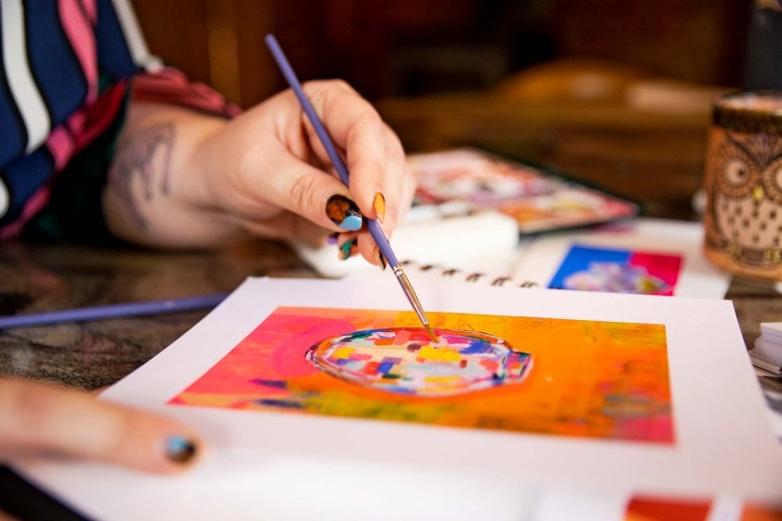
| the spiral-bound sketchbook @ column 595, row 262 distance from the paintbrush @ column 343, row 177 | 14.2 cm. |
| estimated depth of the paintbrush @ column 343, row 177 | 54.1 cm. |
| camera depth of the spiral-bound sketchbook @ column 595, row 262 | 59.1 cm. |
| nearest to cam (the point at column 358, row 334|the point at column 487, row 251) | The point at column 358, row 334. |
